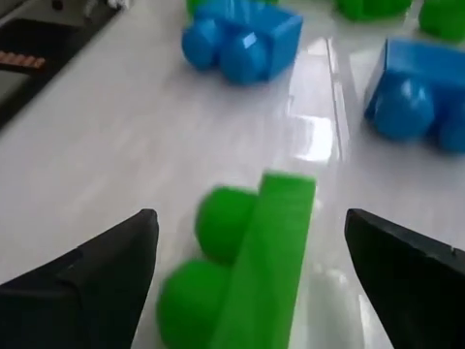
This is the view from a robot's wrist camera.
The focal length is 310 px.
1. Moving the green studded plastic brick at pixel [228, 297] toward the green block at pixel [449, 17]: is that a move to the left or to the right in this view? Answer in JSON.
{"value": "right"}
2. The green studded plastic brick at pixel [228, 297] is where the green block at pixel [449, 17] needs to go. Does it have to move closer to the camera or farther from the camera? Answer in JSON.
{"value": "closer"}
3. When the green studded plastic brick at pixel [228, 297] is moved to the green block at pixel [449, 17], is the motion up or down in the image? Answer in JSON.
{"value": "up"}
4. Against the blue block at pixel [240, 38], is the green studded plastic brick at pixel [228, 297] nearer to or farther from the camera? Reply closer or farther. Answer in JSON.
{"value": "closer"}
5. Which way across the photo must the green block at pixel [449, 17] be dragged so that it reaches the blue block at pixel [240, 38]? Answer right or left. Answer in JSON.
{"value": "left"}
6. Which way in the image should the gripper move, vertically, to back off from the blue block at pixel [240, 38]? Reply with up or down. Answer in JSON.
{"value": "down"}
